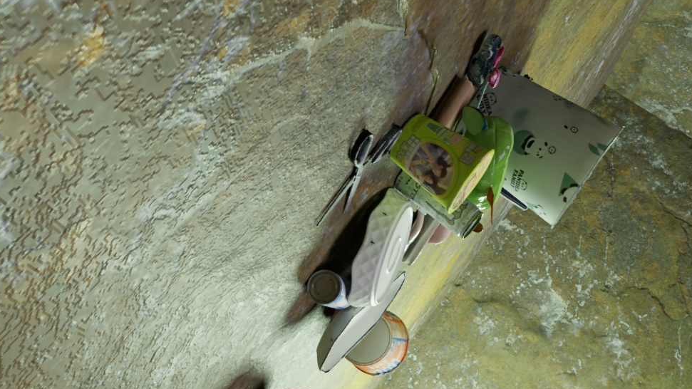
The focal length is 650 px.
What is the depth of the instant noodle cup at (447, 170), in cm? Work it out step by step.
Opposite edges: (396, 139), (476, 185)
True size ≈ 13.3 cm
Size in pixels = √((476 - 396)² + (185 - 139)²) = 92 px
Distance from the camera = focal length · true size / size in pixels = 650 · 13.3 / 92 = 94.0 cm
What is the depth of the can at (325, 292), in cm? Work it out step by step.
Opposite edges: (305, 289), (346, 289)
True size ≈ 6.5 cm
Size in pixels = 346 - 305 = 41 px
Distance from the camera = focal length · true size / size in pixels = 650 · 6.5 / 41 = 103.0 cm
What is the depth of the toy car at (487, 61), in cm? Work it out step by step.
Opposite edges: (497, 35), (472, 84)
True size ≈ 8.6 cm
Size in pixels = √((497 - 472)² + (84 - 35)²) = 55 px
Distance from the camera = focal length · true size / size in pixels = 650 · 8.6 / 55 = 101.6 cm
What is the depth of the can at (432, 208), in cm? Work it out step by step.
Opposite edges: (397, 175), (477, 226)
True size ≈ 15.5 cm
Size in pixels = √((477 - 397)² + (226 - 175)²) = 95 px
Distance from the camera = focal length · true size / size in pixels = 650 · 15.5 / 95 = 106.1 cm
